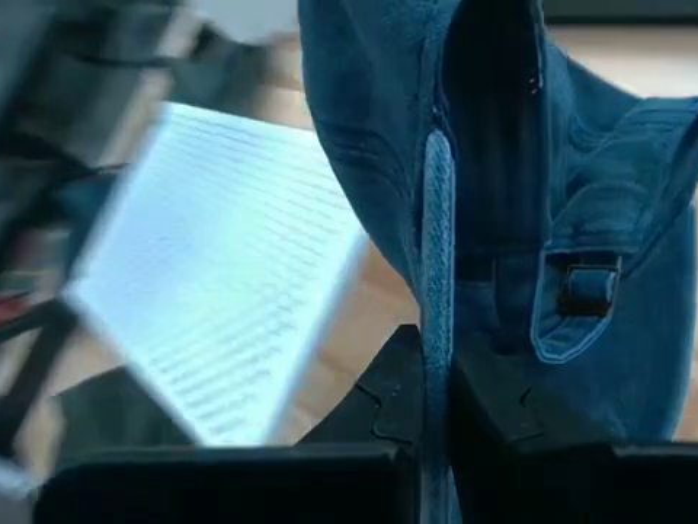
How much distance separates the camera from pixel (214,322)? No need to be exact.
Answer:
33 cm
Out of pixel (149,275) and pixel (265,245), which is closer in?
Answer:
pixel (265,245)
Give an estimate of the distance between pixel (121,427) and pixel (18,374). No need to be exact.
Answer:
34 cm
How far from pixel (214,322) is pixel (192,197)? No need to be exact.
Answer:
13 cm
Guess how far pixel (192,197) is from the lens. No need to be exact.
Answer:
41 cm
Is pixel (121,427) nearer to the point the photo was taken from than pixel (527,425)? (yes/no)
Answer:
no
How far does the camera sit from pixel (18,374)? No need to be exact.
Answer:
78 cm
